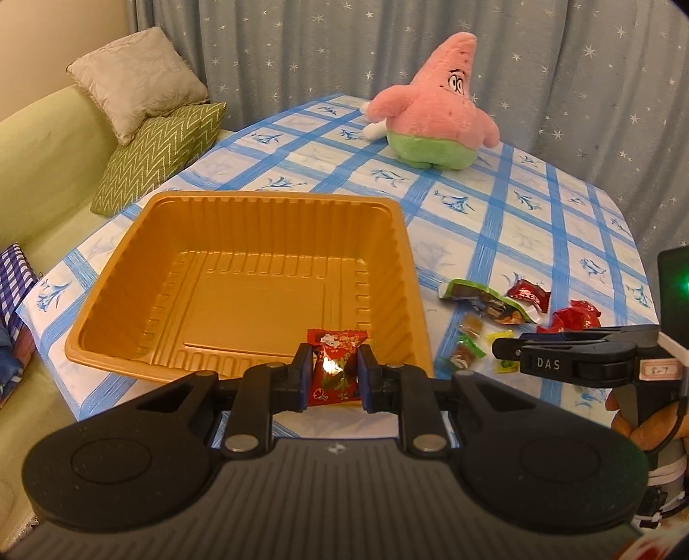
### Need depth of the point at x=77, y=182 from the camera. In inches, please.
33.6in.

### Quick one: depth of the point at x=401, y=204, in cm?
43.5cm.

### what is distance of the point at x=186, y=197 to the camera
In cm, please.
31.5cm.

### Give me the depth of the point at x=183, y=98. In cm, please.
96.8cm.

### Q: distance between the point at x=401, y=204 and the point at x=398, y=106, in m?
0.157m.

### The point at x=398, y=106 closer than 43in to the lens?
Yes.

